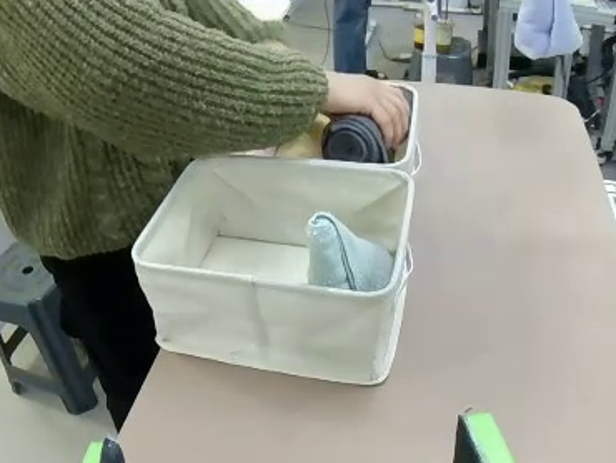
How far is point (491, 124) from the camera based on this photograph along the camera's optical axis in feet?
3.519

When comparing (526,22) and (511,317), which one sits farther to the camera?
(526,22)

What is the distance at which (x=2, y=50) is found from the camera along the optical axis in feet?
1.543

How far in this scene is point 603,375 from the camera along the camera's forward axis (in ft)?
2.104

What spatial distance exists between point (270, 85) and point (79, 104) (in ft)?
0.560

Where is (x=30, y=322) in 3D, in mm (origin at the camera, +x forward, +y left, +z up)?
(1445, 718, -233)

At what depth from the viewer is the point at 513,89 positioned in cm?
273.8

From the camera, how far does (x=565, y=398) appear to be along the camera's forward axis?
0.621 m

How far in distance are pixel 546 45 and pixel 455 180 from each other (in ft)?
0.894

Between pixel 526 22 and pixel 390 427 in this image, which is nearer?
pixel 390 427

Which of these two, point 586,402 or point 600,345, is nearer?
point 586,402

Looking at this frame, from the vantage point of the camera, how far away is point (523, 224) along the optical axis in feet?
2.792

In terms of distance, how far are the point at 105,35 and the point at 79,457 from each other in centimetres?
139.4

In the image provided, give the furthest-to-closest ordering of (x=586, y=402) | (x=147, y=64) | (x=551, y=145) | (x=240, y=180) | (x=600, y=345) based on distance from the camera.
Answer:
(x=551, y=145) > (x=240, y=180) > (x=600, y=345) > (x=586, y=402) > (x=147, y=64)

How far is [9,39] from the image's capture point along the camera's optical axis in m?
0.459

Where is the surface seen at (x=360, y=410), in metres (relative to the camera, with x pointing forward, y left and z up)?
(0.621, -0.058, -0.188)

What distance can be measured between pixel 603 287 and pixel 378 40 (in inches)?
120.54

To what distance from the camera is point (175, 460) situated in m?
0.575

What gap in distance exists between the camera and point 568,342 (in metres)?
0.682

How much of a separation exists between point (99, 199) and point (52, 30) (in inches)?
12.48

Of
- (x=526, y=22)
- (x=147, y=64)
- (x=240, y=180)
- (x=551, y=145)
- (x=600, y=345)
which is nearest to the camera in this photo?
(x=147, y=64)

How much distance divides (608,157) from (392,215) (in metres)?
2.457

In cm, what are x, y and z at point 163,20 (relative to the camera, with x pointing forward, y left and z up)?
(48.7, 11.9, 18.2)
